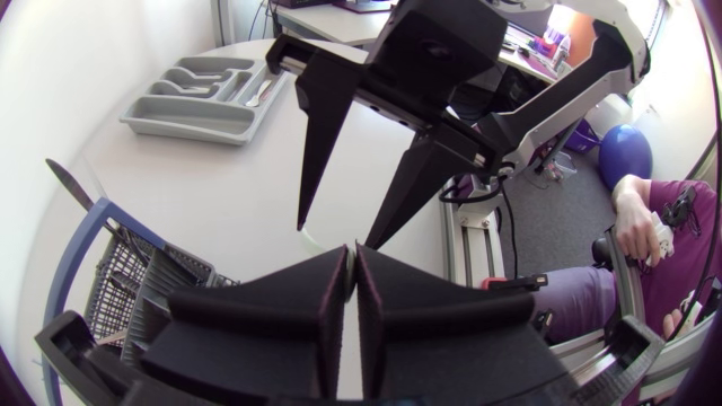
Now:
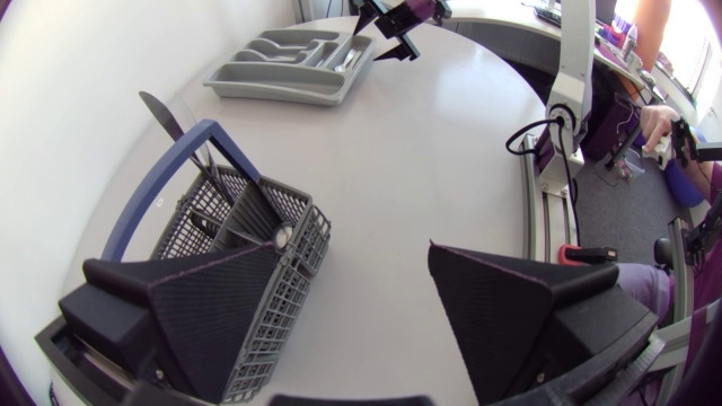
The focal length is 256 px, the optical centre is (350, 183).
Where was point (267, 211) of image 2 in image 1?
[178, 271]
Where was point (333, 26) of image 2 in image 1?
[249, 52]
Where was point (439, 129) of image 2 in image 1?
[351, 165]
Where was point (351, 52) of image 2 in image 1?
[265, 82]
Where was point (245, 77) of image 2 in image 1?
[160, 111]
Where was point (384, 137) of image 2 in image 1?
[293, 177]
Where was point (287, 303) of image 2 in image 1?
hidden
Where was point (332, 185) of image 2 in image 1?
[242, 234]
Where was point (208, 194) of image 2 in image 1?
[123, 255]
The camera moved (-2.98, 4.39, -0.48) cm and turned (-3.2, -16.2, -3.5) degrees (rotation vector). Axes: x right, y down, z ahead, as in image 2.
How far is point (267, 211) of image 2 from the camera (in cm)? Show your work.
Same point in image 1: (178, 271)
Lens distortion: too large to triangulate
Estimated depth ≈ 29.2 cm
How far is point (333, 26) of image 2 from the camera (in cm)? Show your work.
Same point in image 1: (249, 52)
Lens distortion: too large to triangulate
Estimated depth ≈ 72.5 cm
